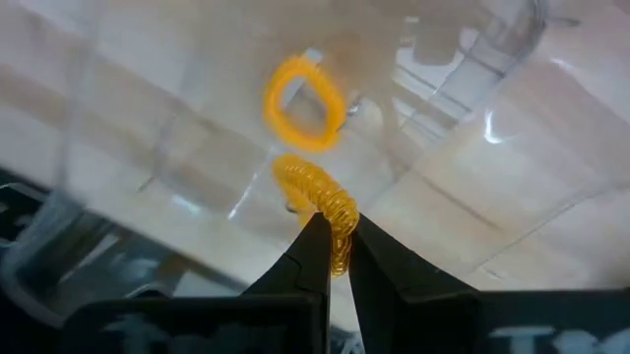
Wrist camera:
the spot at pixel x=263, y=164 camera distance (centimeters):
22
range to the spot at pixel x=424, y=107 (centimeters):
19
the spot at pixel x=399, y=42 distance from the spot at pixel x=567, y=254 (centimeters):
20
larger camera distance the spot at pixel x=195, y=49 or the spot at pixel x=442, y=196:
spot at pixel x=442, y=196
